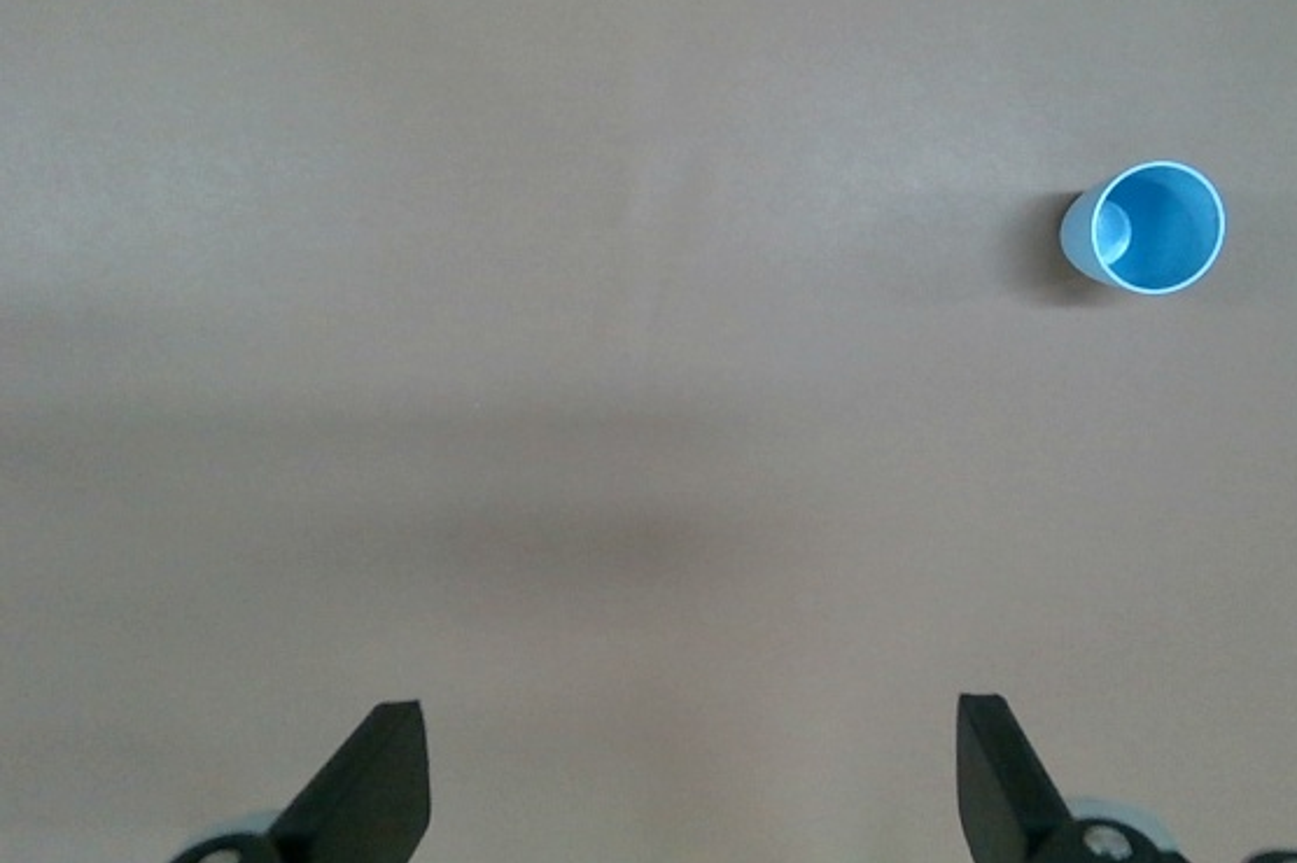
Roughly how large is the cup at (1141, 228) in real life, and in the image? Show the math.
Real size ≈ 10.1 cm
Edges: (1060, 228), (1225, 228)
Size in pixels = 1225 − 1060 = 165 px
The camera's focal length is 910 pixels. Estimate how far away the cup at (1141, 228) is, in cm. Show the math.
Distance from the camera = focal length × real size ÷ size in pixels = 910 × 10.1 ÷ 165 = 55.7 cm
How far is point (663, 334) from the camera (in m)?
0.66
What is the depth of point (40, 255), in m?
0.66
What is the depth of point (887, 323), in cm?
65.4
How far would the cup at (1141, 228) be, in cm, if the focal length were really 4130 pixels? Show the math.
Distance from the camera = focal length × real size ÷ size in pixels = 4130 × 10.1 ÷ 165 = 252.8 cm
